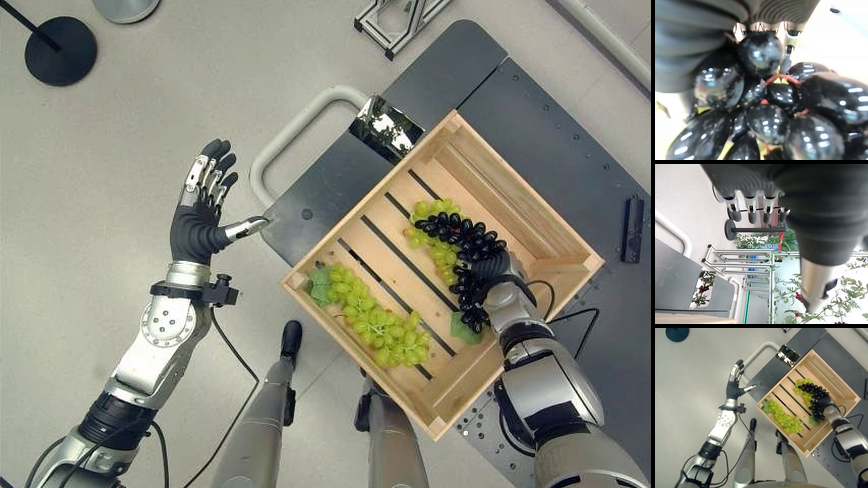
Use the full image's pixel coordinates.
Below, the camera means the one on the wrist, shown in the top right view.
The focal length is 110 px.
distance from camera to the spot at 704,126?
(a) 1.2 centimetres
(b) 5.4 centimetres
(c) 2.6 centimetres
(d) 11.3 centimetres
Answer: b
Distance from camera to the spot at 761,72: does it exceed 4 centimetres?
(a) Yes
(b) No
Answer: a
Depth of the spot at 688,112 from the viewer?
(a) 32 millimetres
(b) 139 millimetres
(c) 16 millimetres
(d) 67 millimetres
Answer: d
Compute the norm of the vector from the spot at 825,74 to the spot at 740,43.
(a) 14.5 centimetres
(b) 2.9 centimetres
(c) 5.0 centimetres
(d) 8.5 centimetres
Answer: c
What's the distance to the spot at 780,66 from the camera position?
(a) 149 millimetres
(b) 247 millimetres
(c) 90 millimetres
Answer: c
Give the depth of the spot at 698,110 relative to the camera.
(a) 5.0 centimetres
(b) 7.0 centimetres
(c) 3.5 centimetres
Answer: b
